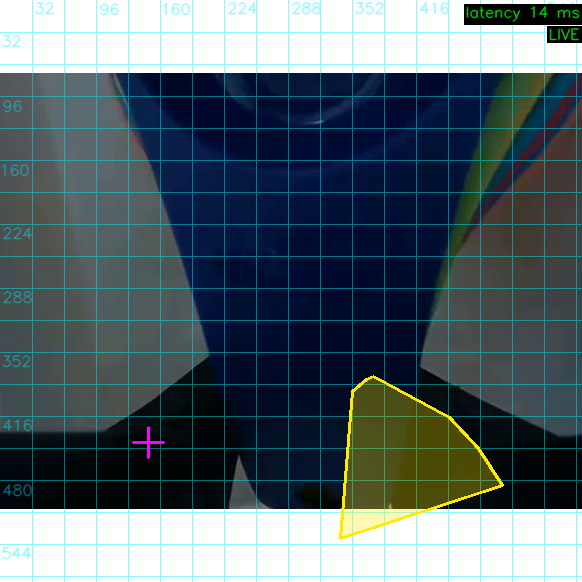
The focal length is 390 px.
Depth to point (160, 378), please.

About 14.5 centimetres.

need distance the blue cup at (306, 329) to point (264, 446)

roughly 2.9 centimetres

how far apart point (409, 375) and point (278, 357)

About 2.2 centimetres.

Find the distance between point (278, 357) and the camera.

Maybe 6.5 centimetres.

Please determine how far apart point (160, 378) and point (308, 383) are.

Close to 9.5 centimetres.

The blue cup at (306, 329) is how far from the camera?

It's about 6.1 centimetres away.

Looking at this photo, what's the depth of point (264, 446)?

7.6 centimetres from the camera.

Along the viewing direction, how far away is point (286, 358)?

6.5 centimetres or so.

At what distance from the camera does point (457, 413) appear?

The depth is 6.8 centimetres.

